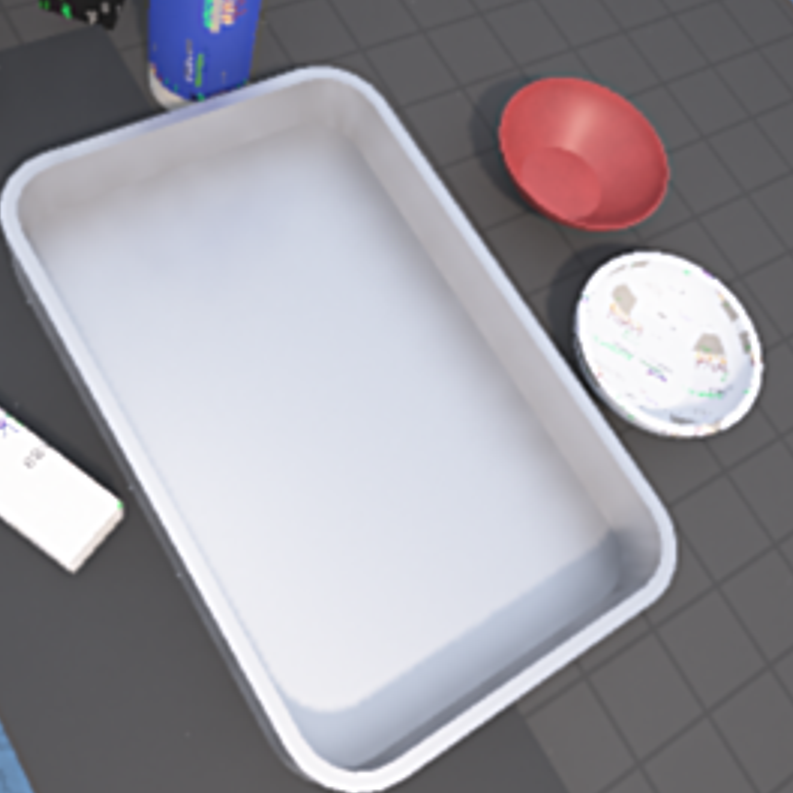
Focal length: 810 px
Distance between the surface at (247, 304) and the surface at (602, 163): 25.6 cm
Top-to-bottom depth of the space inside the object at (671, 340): 2.6 cm
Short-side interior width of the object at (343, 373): 20.2 cm
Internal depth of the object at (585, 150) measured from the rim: 3.0 cm
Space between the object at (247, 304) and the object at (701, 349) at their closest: 2.4 cm
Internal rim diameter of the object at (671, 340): 10.3 cm
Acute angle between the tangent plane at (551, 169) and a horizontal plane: 0°
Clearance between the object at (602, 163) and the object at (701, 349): 1.7 cm
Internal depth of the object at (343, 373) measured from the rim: 3.7 cm
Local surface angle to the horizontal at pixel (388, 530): 0°
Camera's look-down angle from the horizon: 62°
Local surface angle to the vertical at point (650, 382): 90°
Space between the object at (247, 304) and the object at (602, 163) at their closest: 5.2 cm
